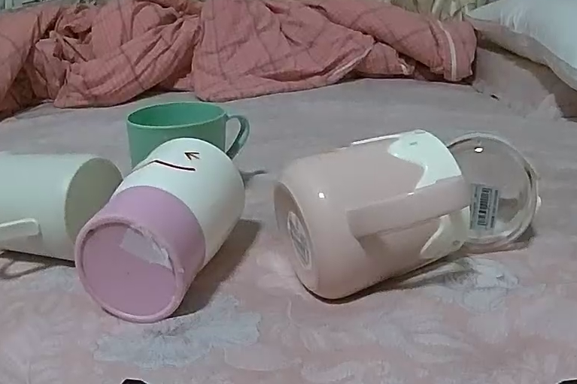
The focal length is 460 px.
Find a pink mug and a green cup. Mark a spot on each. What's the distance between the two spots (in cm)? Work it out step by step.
Pink mug: at (363, 213), depth ≈ 23.1 cm
Green cup: at (163, 128), depth ≈ 33.8 cm
Difference in the image plane ≈ 17.5 cm
Depth difference = 33.8 − 23.1 = 10.7 cm
Straight-line distance = √(difference in the image plane² + depth difference²) = √(17.5² + 10.7²) = 20.5 cm
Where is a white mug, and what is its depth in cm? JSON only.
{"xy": [29, 204], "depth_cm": 25.3}
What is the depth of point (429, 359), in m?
0.194
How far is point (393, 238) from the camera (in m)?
0.240
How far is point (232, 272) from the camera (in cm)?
27.6
